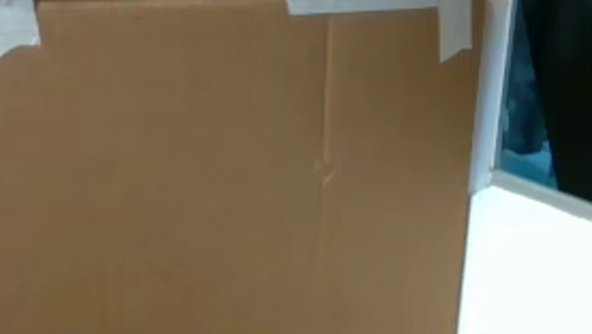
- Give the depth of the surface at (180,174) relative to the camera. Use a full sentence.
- The z-distance from the camera to the surface at (180,174) is 60 centimeters.
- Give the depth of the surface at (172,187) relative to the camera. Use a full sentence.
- The z-distance from the camera to the surface at (172,187) is 60 centimeters.
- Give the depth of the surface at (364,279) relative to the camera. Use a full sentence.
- The z-distance from the camera to the surface at (364,279) is 76 centimeters.
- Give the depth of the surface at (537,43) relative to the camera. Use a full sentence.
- The z-distance from the camera to the surface at (537,43) is 76 centimeters.
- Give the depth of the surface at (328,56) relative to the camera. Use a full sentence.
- The z-distance from the camera to the surface at (328,56) is 65 centimeters.
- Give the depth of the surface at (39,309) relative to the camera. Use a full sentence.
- The z-distance from the camera to the surface at (39,309) is 57 centimeters.
